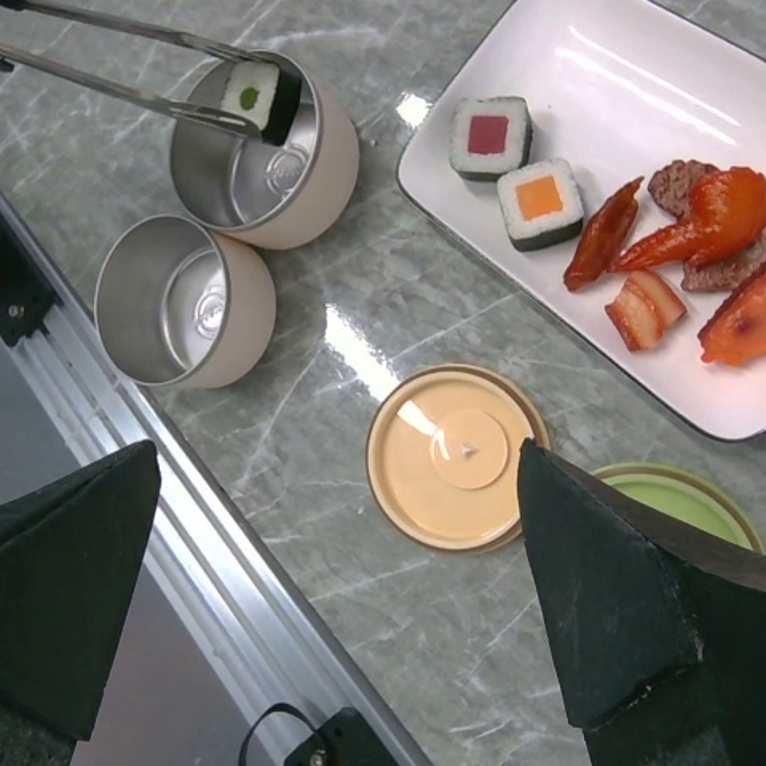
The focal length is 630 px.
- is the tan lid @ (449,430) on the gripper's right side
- Yes
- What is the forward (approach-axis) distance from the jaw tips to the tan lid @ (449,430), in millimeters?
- About 139 millimeters, forward only.
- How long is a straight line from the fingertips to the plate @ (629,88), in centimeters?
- 30.4 centimeters in a straight line.
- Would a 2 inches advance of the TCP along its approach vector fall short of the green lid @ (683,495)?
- Yes
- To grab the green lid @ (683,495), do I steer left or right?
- For the green lid @ (683,495), it's right.
